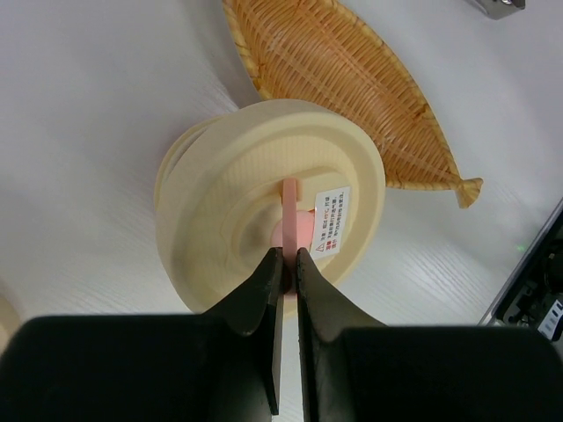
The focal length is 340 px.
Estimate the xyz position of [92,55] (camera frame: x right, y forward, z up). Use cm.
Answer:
(-13.1, 23.0, 10.6)

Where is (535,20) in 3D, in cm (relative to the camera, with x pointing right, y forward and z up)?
(26.4, 36.1, 20.2)

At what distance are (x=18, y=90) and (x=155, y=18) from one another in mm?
101

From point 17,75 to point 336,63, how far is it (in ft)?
0.742

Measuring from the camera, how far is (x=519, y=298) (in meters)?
0.416

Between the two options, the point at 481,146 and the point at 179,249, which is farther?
the point at 481,146

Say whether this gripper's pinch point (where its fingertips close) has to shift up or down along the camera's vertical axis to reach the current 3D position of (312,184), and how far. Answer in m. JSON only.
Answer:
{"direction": "up", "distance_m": 0.031}

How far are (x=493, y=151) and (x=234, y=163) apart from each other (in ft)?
1.134

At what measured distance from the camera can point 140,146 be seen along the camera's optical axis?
25.0 cm

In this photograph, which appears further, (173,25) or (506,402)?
(173,25)

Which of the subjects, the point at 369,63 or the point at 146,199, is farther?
the point at 369,63

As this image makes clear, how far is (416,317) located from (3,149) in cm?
39.5

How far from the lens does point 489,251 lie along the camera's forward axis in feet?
1.306

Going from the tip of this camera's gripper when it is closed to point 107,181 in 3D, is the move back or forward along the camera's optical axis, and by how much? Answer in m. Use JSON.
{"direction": "forward", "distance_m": 0.098}

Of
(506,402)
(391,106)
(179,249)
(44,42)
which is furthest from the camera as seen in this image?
(391,106)

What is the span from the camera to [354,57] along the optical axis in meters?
0.280

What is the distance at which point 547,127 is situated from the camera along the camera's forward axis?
0.396m

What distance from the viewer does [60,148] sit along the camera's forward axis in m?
0.233

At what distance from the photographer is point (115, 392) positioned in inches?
1.20

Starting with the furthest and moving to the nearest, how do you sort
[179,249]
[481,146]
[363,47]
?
[481,146] > [363,47] > [179,249]

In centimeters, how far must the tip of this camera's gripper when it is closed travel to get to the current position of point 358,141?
6.1

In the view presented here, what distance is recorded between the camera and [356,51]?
0.276m

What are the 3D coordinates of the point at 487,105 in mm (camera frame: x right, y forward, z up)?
(213, 359, 111)

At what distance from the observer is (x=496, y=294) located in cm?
41.5

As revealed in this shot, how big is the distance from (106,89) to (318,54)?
0.528 feet

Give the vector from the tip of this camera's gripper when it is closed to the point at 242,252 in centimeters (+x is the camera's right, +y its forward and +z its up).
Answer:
(-2.1, 0.8, 0.0)

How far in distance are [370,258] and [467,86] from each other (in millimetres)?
200
